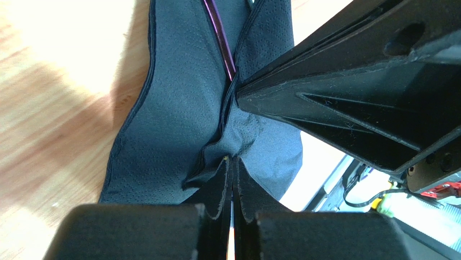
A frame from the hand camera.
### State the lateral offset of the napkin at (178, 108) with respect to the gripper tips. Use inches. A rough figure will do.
left 1 inch

